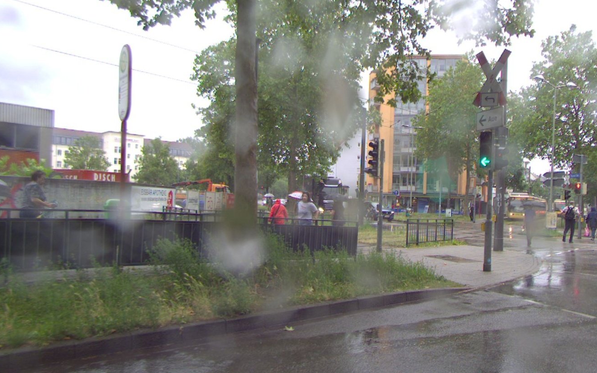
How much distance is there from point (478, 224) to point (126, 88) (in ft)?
25.9

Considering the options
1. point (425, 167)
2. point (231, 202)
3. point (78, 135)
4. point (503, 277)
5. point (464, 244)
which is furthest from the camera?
point (425, 167)

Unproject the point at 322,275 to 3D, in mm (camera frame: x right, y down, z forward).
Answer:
(396, 1400, 7249)

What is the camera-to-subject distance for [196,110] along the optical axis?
27434 mm

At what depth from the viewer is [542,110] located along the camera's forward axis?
3491 cm

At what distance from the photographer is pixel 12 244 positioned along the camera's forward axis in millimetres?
6409

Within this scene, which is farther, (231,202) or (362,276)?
(362,276)

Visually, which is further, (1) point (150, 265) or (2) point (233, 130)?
(2) point (233, 130)

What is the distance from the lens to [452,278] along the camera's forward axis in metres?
8.63

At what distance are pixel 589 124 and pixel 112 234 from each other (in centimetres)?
3718

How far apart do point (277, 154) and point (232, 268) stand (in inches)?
1458

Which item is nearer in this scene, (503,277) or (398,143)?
(503,277)

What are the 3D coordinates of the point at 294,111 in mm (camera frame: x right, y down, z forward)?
(-186, -4237, 26490)

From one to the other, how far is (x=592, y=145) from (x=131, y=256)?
39273mm

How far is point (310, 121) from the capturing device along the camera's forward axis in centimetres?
3013

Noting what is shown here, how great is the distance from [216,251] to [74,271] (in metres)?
1.76

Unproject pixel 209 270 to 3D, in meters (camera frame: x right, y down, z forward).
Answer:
(-1.26, 1.16, 6.47)

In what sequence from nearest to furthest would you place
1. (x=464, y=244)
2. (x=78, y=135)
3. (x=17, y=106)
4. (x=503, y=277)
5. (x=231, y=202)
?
(x=231, y=202) < (x=503, y=277) < (x=464, y=244) < (x=17, y=106) < (x=78, y=135)

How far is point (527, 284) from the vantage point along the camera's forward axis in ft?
57.4

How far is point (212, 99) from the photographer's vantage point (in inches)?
1056

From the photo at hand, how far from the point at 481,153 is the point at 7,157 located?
19.9 meters

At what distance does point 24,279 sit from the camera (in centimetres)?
638

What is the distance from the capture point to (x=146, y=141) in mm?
63101
